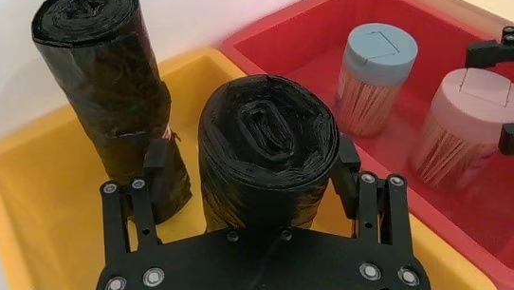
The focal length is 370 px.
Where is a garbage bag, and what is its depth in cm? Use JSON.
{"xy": [90, 36], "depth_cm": 15.0}
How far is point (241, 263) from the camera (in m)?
0.106
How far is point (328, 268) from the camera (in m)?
0.104
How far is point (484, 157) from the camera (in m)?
0.242
